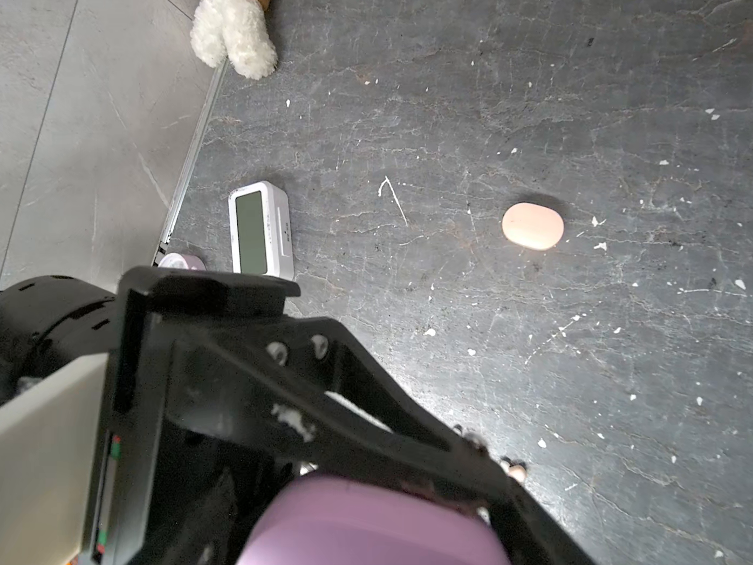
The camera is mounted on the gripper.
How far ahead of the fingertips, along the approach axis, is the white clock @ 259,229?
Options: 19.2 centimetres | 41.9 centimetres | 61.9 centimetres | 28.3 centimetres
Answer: 41.9 centimetres
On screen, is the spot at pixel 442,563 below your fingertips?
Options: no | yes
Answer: yes
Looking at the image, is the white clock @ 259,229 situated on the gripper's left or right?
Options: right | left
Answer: left
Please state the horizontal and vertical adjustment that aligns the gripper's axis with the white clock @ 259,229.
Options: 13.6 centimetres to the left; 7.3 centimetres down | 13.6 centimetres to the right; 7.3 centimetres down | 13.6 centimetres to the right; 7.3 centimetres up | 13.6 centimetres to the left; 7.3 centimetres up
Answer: 13.6 centimetres to the left; 7.3 centimetres down
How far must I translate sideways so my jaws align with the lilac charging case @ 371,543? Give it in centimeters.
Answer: 0.3 centimetres to the right.
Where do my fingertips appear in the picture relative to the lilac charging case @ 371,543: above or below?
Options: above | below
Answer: above
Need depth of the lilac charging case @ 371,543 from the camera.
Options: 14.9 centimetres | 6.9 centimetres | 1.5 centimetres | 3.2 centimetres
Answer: 6.9 centimetres
